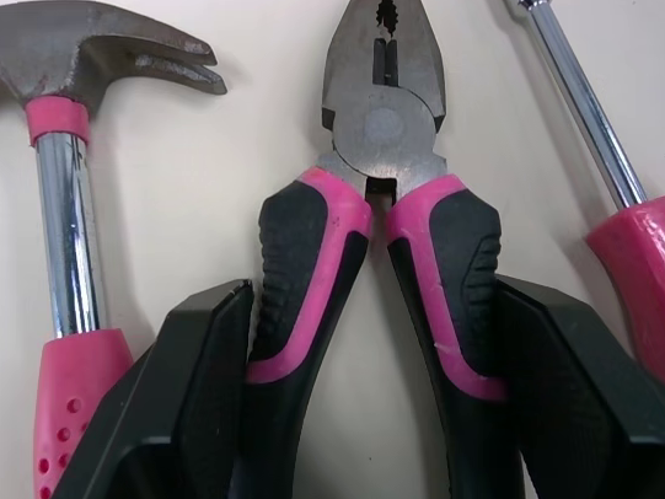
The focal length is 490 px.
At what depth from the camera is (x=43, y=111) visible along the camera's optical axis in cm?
10.1

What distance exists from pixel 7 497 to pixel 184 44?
0.098 meters

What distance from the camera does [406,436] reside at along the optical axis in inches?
3.72

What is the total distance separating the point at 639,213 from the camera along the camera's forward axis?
9.3 centimetres

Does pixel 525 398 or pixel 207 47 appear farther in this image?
pixel 207 47

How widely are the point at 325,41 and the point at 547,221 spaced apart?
0.229 ft

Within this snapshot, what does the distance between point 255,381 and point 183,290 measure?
0.095ft

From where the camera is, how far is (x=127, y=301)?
10.3cm

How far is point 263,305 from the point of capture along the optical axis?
3.60 inches

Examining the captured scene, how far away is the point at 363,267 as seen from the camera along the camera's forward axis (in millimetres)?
104

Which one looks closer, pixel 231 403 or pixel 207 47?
pixel 231 403

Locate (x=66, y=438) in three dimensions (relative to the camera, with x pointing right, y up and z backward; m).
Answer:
(-0.046, -0.033, -0.083)

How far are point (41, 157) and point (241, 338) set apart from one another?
5.8 cm

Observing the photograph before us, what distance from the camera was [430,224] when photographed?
9.1cm

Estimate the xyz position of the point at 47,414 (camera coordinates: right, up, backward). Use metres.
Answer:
(-0.050, -0.029, -0.083)

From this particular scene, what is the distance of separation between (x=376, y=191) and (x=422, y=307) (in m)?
0.031

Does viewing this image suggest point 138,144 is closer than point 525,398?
No

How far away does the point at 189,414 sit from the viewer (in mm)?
61

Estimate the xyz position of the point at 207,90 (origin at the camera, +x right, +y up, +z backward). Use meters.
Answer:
(-0.030, 0.038, -0.117)

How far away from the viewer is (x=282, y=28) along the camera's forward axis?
0.402 ft

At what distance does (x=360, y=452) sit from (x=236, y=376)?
0.100 feet
